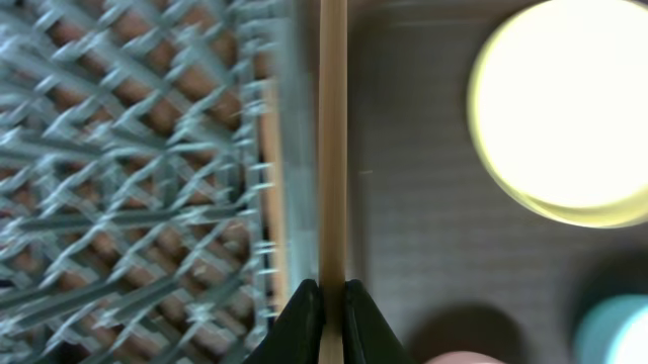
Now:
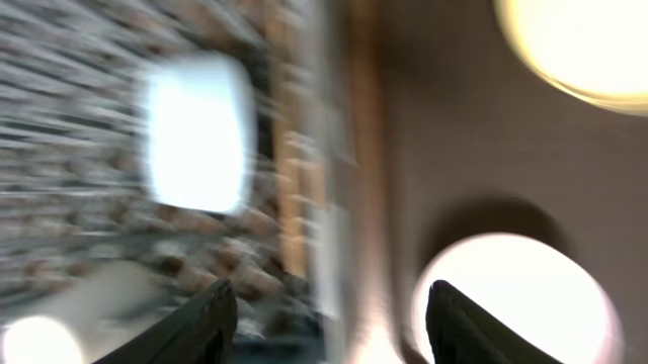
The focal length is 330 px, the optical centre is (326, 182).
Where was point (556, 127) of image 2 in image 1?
[516, 233]
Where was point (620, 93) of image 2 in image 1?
[568, 204]
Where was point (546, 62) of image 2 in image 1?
[507, 172]
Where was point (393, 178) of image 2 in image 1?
[364, 283]
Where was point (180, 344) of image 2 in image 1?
on the gripper
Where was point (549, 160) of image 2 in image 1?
[511, 265]
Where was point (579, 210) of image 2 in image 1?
[538, 313]
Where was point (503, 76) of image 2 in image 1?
[469, 182]
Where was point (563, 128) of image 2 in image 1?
[522, 235]
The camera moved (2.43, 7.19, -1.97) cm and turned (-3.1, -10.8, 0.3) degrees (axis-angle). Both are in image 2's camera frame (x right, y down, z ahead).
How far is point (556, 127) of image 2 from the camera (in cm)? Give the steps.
Match in image 1: (516, 233)
Lens distortion: small
Without the rotation = (516, 233) rotated by (3.1, 10.8, -0.3) degrees = (608, 219)
Disparity in y = 219 − 127 = 92 px
Pixels from centre = 219 − 182 = 37 px
Depth = (focal length × move down − pixels from centre × move ahead) ÷ disparity = (330 × 7.19 − 37 × (-1.97)) ÷ 92 = (2372.7 − (-72.89)) ÷ 92 = 2445.59 ÷ 92 = 26.6 cm
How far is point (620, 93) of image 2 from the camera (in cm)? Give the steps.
Match in image 1: (568, 204)
Lens distortion: small
Without the rotation = (568, 204) rotated by (3.1, 10.8, -0.3) degrees = (680, 187)
Disparity in y = 187 − 93 = 94 px
Pixels from centre = 187 − 182 = 5 px
Depth = (focal length × move down − pixels from centre × move ahead) ÷ disparity = (330 × 7.19 − 5 × (-1.97)) ÷ 94 = (2372.7 − (-9.85)) ÷ 94 = 2382.55 ÷ 94 = 25.3 cm
